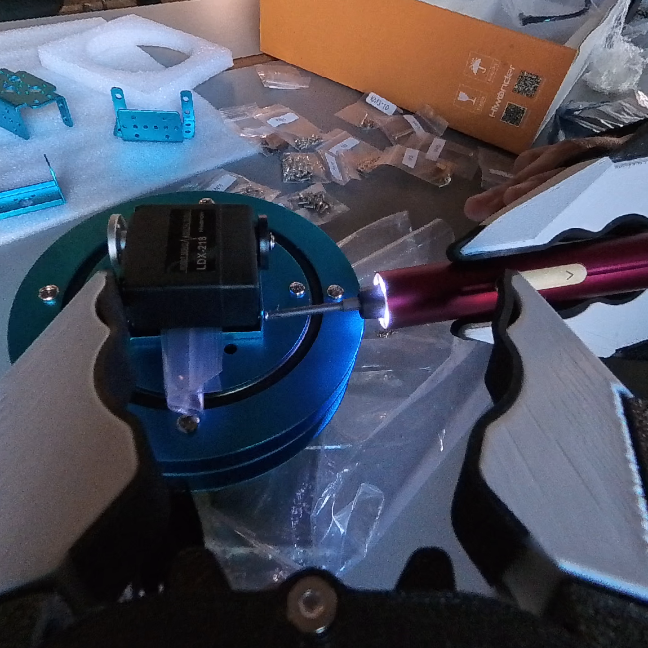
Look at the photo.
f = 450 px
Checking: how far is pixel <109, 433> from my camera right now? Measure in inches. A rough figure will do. 3 inches
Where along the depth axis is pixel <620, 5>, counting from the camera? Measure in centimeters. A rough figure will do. 43 centimeters
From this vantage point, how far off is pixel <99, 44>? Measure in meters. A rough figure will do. 0.40 meters
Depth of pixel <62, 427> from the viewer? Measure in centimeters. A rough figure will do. 8 centimeters
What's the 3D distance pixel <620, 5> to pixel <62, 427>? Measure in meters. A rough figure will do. 0.58 meters
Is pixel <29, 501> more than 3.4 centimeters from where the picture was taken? Yes
